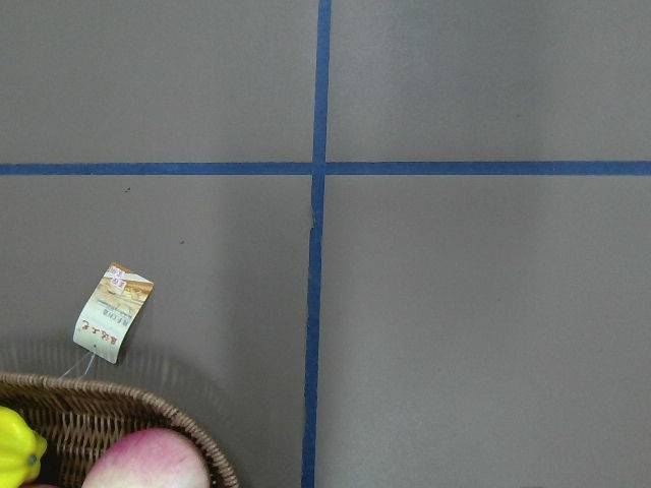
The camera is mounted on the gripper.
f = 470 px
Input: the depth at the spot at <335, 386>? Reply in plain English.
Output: Its depth is about 35.6 cm.
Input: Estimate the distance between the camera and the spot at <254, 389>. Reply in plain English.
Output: Estimated at 36.5 cm.
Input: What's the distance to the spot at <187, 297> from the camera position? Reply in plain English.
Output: I'd say 37.7 cm.
